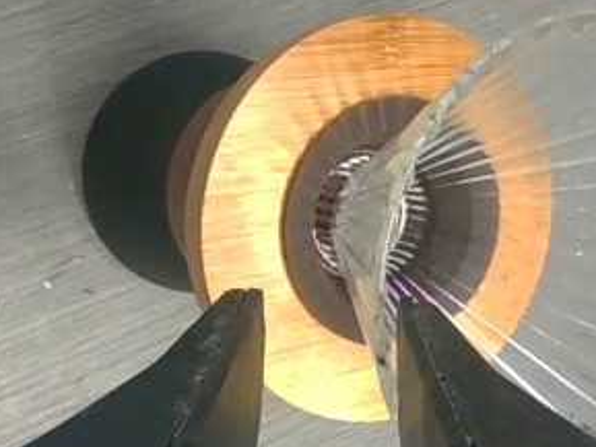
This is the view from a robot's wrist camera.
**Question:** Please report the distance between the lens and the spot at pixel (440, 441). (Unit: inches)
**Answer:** about 3.4 inches

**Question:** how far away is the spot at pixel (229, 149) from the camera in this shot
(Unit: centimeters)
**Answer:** about 19.6 centimeters

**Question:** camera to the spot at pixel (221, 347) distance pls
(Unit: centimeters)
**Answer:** about 11.5 centimeters

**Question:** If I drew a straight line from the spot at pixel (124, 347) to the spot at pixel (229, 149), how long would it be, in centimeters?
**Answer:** about 16.7 centimeters

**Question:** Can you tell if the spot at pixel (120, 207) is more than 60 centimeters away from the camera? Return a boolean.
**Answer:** false

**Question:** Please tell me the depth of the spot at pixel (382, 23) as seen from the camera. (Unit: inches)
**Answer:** about 8.2 inches

